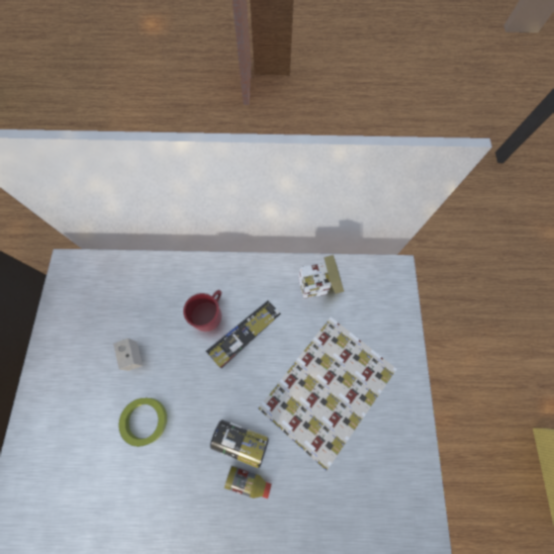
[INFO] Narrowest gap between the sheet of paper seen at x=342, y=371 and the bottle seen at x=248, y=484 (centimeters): 9.8
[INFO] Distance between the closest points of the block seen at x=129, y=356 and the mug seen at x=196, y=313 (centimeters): 14.4
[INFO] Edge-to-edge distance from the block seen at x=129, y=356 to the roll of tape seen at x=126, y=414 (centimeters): 7.5
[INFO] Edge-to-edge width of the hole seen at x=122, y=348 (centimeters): 1.8
